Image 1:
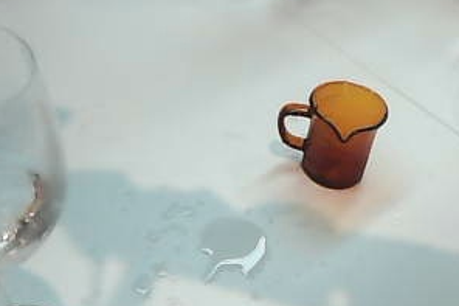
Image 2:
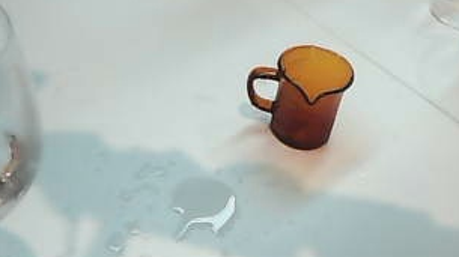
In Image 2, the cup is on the right.
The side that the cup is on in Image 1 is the right.
